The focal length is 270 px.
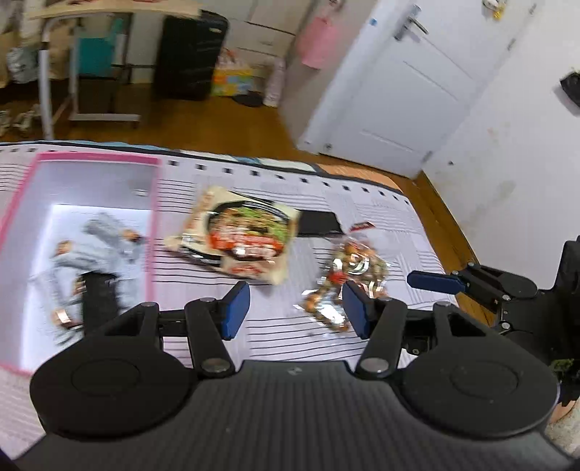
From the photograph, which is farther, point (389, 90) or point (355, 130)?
point (355, 130)

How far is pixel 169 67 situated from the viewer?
116.1 cm

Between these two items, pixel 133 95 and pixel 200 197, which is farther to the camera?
pixel 133 95

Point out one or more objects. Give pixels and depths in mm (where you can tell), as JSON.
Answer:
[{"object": "white door", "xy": [399, 91], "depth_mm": 1257}, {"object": "pink box", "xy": [154, 217]}, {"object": "black case", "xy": [189, 54], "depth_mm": 1145}, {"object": "noodle packet", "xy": [243, 239], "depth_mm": 359}, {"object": "black packet", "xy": [319, 223], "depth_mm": 495}, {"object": "bed cover", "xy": [290, 337], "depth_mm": 349}]

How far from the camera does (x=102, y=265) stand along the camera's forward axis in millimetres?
292

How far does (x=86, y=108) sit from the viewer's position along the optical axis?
0.960m

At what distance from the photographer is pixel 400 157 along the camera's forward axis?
167.6cm

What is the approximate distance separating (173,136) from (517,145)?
1870mm

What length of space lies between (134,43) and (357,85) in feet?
4.145

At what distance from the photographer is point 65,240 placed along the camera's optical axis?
267 mm

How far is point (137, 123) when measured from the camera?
1.083 metres

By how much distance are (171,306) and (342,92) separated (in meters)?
1.262

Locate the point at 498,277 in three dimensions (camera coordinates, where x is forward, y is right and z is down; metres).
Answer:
(0.209, 0.204, 0.053)

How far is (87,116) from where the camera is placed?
3.042 feet

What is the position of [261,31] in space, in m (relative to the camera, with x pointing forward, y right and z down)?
(1.362, -0.199, -1.195)

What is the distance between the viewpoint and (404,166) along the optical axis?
1.759m

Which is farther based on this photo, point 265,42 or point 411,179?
point 411,179

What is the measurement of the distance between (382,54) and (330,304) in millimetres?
1228
